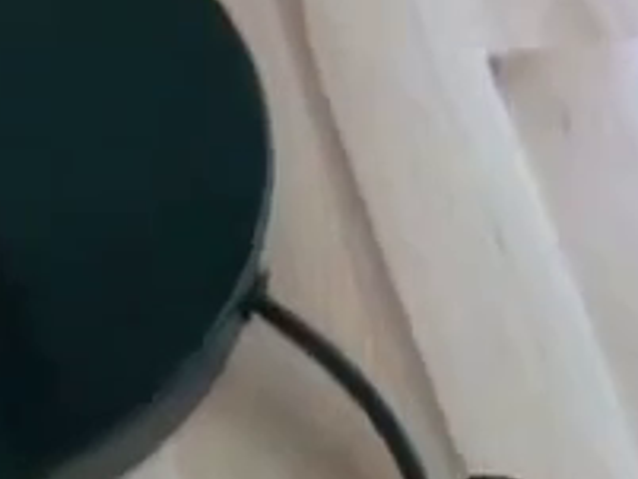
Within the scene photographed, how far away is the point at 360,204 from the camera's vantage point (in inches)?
9.45

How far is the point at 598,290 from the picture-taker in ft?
0.782

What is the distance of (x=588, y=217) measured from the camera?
24.8 cm

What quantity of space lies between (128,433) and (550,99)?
135 millimetres

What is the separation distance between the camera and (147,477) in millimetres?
200

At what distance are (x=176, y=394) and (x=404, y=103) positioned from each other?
0.333 feet

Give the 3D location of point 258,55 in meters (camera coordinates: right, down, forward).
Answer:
(-0.016, -0.043, 0.257)

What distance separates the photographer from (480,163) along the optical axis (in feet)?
0.823

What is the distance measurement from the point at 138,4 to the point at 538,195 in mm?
97

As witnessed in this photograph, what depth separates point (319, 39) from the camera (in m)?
0.262

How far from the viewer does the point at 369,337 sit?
22.3 centimetres

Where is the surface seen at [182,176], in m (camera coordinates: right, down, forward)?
(-0.027, -0.012, 0.205)

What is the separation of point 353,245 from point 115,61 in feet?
0.212

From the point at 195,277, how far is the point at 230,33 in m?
0.059

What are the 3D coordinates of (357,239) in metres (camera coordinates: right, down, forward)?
(0.007, 0.000, 0.235)

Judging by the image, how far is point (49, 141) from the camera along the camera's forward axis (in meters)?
0.204

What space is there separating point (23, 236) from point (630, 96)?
147 millimetres

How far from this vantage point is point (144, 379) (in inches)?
7.18
